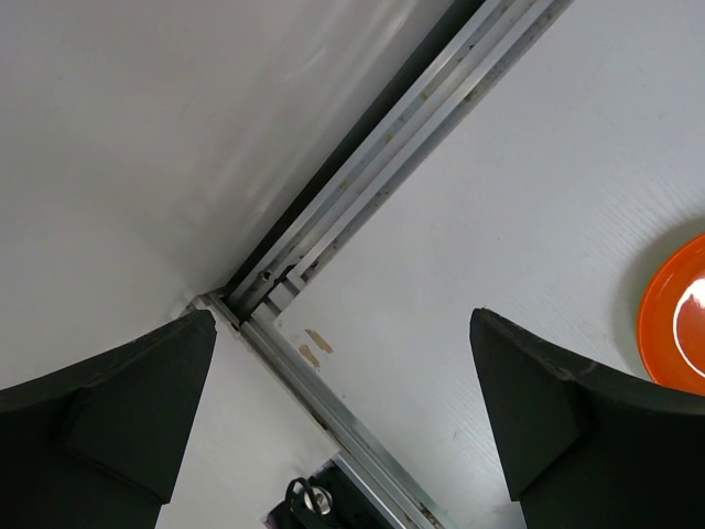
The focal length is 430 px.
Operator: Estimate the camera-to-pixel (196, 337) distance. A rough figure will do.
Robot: 13 cm
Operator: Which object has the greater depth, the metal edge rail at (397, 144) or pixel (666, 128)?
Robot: The metal edge rail at (397, 144)
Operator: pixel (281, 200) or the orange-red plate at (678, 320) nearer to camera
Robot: The orange-red plate at (678, 320)
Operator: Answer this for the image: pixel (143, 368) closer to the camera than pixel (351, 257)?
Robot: Yes
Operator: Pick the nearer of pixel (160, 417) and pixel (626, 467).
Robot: Pixel (626, 467)
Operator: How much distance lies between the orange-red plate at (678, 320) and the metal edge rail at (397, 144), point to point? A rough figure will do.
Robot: 26 cm
